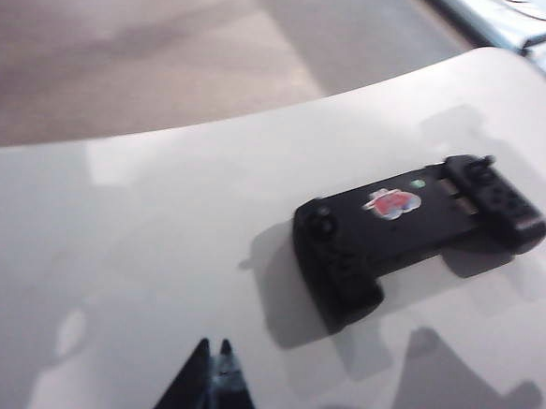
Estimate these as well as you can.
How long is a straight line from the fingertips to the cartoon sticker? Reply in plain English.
Straight-line range from the fingertips to the cartoon sticker: 12.9 inches.
